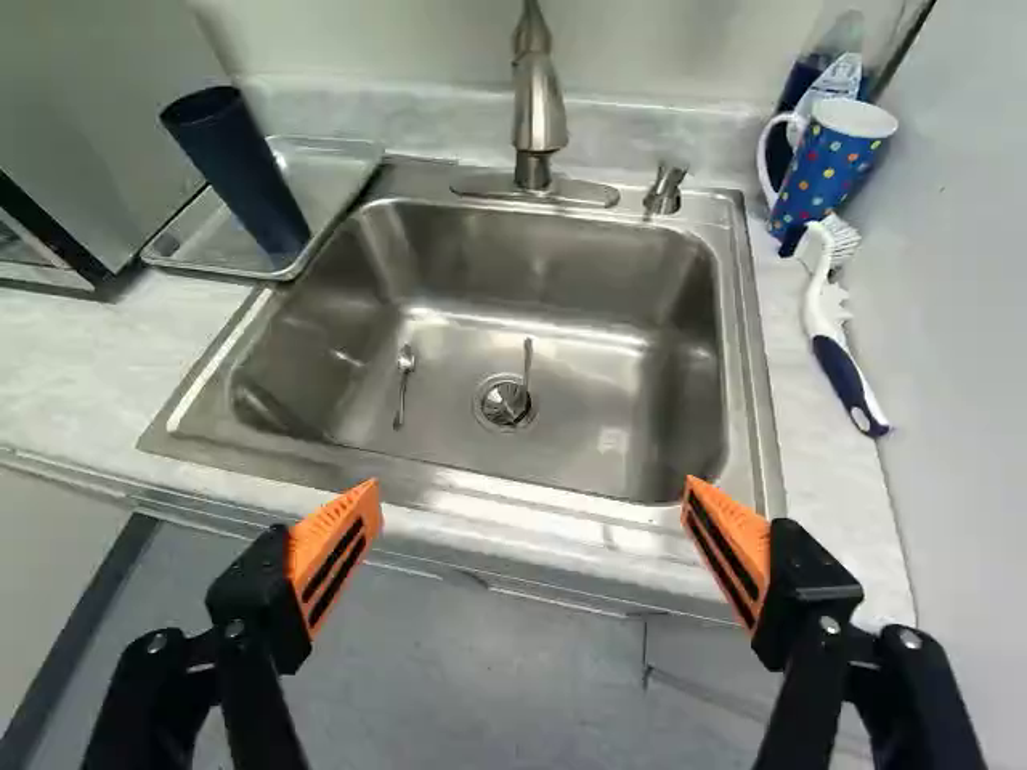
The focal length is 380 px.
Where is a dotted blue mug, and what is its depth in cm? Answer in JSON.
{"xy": [846, 135], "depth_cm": 39.0}
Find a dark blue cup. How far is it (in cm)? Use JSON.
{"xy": [212, 124], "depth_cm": 38.2}
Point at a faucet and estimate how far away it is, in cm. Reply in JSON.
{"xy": [539, 113], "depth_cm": 32.7}
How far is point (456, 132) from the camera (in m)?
0.61
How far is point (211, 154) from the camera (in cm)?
40.4
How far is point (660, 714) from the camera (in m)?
0.95
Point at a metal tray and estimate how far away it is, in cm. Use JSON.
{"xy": [326, 172], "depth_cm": 63.4}
